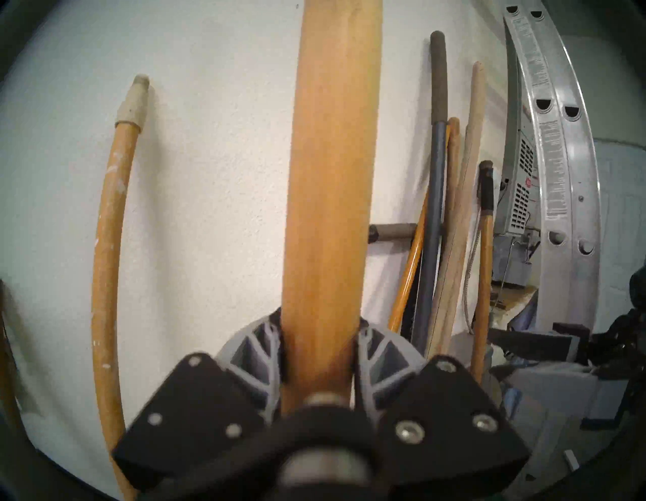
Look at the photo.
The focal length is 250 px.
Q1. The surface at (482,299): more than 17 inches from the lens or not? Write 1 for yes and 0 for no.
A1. 1

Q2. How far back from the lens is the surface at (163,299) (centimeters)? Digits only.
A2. 31.0

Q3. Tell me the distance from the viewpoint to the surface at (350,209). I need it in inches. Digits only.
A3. 3.1

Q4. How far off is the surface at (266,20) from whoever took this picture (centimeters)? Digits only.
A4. 30.2

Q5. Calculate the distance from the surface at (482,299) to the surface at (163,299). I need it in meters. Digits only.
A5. 0.761

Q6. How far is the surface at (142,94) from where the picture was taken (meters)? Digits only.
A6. 0.228

